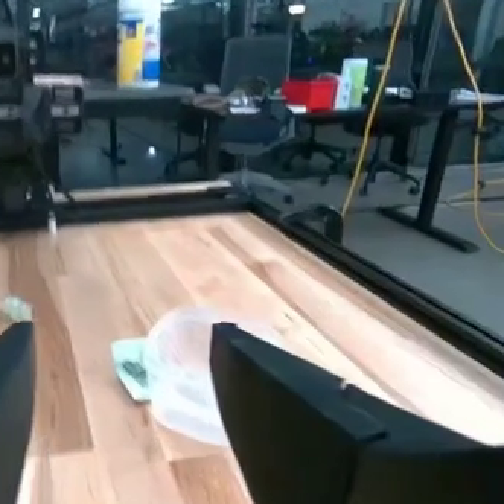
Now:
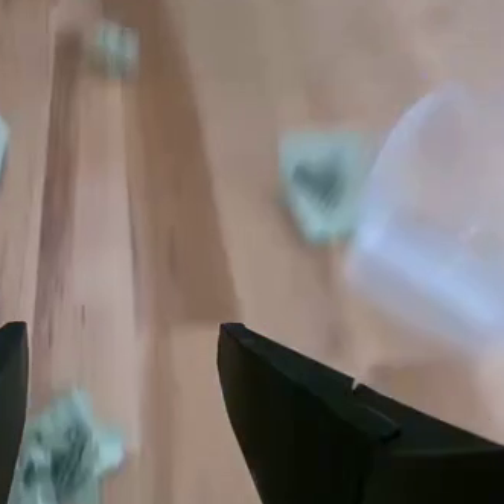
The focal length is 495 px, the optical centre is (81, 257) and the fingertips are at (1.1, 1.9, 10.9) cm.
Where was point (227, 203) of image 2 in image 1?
[86, 387]
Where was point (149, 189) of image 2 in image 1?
[38, 384]
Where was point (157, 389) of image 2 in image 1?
[40, 487]
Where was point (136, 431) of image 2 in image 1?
out of view
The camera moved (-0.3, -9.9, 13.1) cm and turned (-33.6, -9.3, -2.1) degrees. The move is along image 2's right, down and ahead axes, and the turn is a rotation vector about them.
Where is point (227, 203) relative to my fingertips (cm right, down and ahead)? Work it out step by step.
Same point in image 1: (86, 387)
Lens distortion: small
With the camera's turn undone = (86, 387) rotated by (33.6, 9.3, 2.1) degrees = (171, 88)
Disparity in y = 88 - 203 = -115 px
Pixels from centre = 88 - 257 = -169 px
Depth = (focal length * move down - pixels from centre * move ahead) / disparity = (495 * (-9.9) - (-169) * 13.1) / (-115) = (-4900.5 - (-2213.9)) / (-115) = -2686.6 / (-115) = 23.4 cm
Right of the camera = (x - centre x) * depth / focal length = (227 - 81) * 23.4 / 495 = 6.9 cm
Down from the camera = (y - centre y) * depth / focal length = (203 - 257) * 23.4 / 495 = -2.6 cm
From the fingertips = (right, down, depth) - fingertips = (6.9, -2.6, 23.4) - (1.1, 1.9, 10.9) = (5.8, -4.5, 12.5) cm
Would the fingertips close on that exact spot? no
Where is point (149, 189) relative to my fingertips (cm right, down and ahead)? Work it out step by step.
Same point in image 1: (38, 384)
Lens distortion: small
With the camera's turn undone = (38, 384) rotated by (33.6, 9.3, 2.1) degrees = (122, 84)
Disparity in y = 84 - 189 = -105 px
Pixels from centre = 84 - 257 = -173 px
Depth = (focal length * move down - pixels from centre * move ahead) / disparity = (495 * (-9.9) - (-173) * 13.1) / (-105) = (-4900.5 - (-2266.3)) / (-105) = -2634.2 / (-105) = 25.1 cm
Right of the camera = (x - centre x) * depth / focal length = (149 - 81) * 25.1 / 495 = 3.4 cm
Down from the camera = (y - centre y) * depth / focal length = (189 - 257) * 25.1 / 495 = -3.4 cm
From the fingertips = (right, down, depth) - fingertips = (3.4, -3.4, 25.1) - (1.1, 1.9, 10.9) = (2.3, -5.3, 14.2) cm
Would the fingertips close on that exact spot? no
